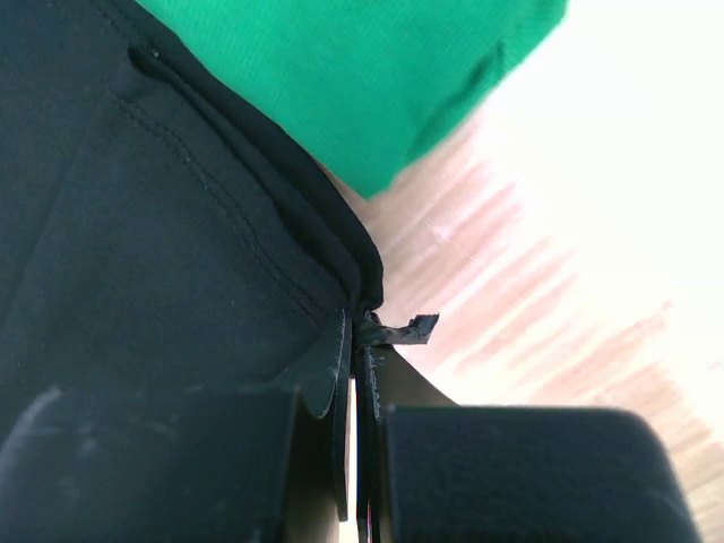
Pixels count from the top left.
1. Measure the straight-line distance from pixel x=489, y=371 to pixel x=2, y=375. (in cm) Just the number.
22.7
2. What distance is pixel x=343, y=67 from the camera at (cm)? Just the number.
12.4
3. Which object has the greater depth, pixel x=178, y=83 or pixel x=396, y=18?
pixel x=178, y=83
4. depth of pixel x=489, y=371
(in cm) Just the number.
17.2
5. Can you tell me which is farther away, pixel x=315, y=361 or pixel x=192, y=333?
pixel x=192, y=333
